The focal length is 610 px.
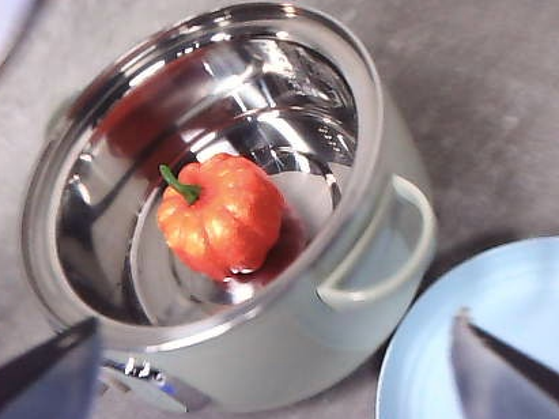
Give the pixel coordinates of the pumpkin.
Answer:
(221,214)

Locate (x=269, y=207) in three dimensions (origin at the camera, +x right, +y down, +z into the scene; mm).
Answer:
(-6, -1, 378)

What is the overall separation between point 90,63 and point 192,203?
1.284 feet

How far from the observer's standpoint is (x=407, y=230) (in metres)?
0.32

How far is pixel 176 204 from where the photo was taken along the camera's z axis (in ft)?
1.26

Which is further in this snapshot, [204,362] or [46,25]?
[46,25]

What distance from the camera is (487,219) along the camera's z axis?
1.335 feet

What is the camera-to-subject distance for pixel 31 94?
715 mm

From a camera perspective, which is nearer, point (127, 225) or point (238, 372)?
point (238, 372)

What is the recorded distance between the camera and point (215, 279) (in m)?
0.39

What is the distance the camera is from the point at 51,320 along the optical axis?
338 millimetres

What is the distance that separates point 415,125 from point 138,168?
21.0 centimetres

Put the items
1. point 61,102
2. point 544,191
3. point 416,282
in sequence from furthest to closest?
point 61,102, point 544,191, point 416,282

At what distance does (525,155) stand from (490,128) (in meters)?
0.04

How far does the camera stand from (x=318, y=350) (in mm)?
328

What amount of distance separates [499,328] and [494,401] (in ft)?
0.94

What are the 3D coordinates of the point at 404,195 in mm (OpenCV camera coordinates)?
(63, -7, 307)

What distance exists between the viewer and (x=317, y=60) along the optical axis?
37.5 centimetres
